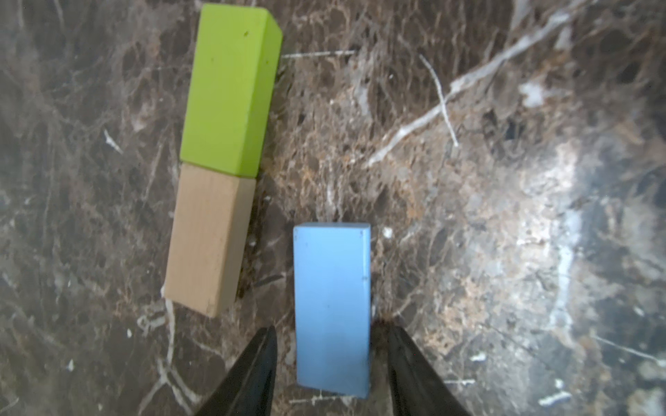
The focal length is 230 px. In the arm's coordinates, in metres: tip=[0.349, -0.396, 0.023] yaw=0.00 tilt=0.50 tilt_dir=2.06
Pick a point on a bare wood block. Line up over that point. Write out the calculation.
Bare wood block: at (213, 200)
Where the gripper would land: (330, 339)
Error right in the picture ≈ -0.048 m
Error up in the picture ≈ 0.053 m
Picture right, in the arm's axes = (cos(yaw), sin(yaw)) = (cos(0.00), sin(0.00)) = (1.000, 0.000)
Picture up, in the arm's axes = (-sin(yaw), cos(yaw)) = (0.000, 1.000)
Move = error right × picture right + error up × picture up = -0.048 × (1.000, 0.000) + 0.053 × (0.000, 1.000) = (-0.048, 0.053) m
New position = tip + move = (0.349, -0.396) + (-0.048, 0.053) = (0.301, -0.343) m
Distance to move = √((-0.048)² + 0.053²) = 0.072 m
Already lined up (within 0.02 m)? 0.072 ≥ 0.02, so no
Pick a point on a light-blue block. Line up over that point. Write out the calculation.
Light-blue block: at (331, 247)
Where the gripper would land: (330, 339)
Error right in the picture ≈ 0.003 m
Error up in the picture ≈ 0.037 m
Picture right, in the arm's axes = (cos(yaw), sin(yaw)) = (cos(0.00), sin(0.00)) = (1.000, 0.000)
Picture up, in the arm's axes = (-sin(yaw), cos(yaw)) = (0.000, 1.000)
Move = error right × picture right + error up × picture up = 0.003 × (1.000, 0.000) + 0.037 × (0.000, 1.000) = (0.003, 0.037) m
New position = tip + move = (0.349, -0.396) + (0.003, 0.037) = (0.352, -0.359) m
Distance to move = √(0.003² + 0.037²) = 0.037 m
Already lined up (within 0.02 m)? 0.037 ≥ 0.02, so no
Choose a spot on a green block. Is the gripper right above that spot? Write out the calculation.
Green block: at (239, 36)
Where the gripper would land: (330, 339)
Error right in the picture ≈ -0.034 m
Error up in the picture ≈ 0.113 m
Picture right, in the arm's axes = (cos(yaw), sin(yaw)) = (cos(0.00), sin(0.00)) = (1.000, 0.000)
Picture up, in the arm's axes = (-sin(yaw), cos(yaw)) = (0.000, 1.000)
Move = error right × picture right + error up × picture up = -0.034 × (1.000, 0.000) + 0.113 × (0.000, 1.000) = (-0.034, 0.113) m
New position = tip + move = (0.349, -0.396) + (-0.034, 0.113) = (0.315, -0.283) m
Distance to move = √((-0.034)² + 0.113²) = 0.118 m
Lined up (within 0.02 m)? 0.118 ≥ 0.02, so no
